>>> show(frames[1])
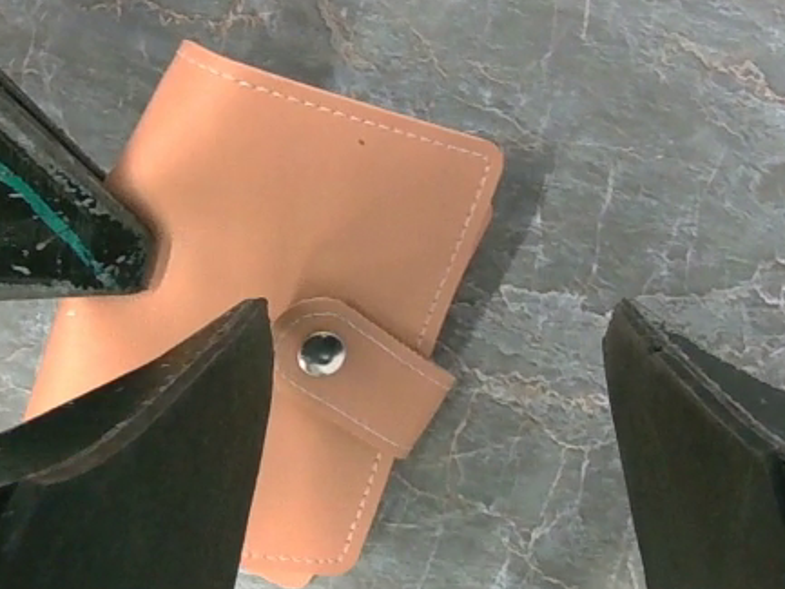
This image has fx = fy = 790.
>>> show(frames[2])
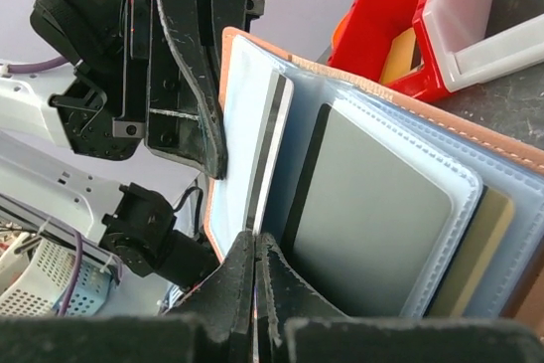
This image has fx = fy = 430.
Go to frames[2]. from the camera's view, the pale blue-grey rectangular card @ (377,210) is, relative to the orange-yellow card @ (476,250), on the left.
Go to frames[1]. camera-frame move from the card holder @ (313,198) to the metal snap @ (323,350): 0.0 in right, 1.2 in down and 0.2 in forward
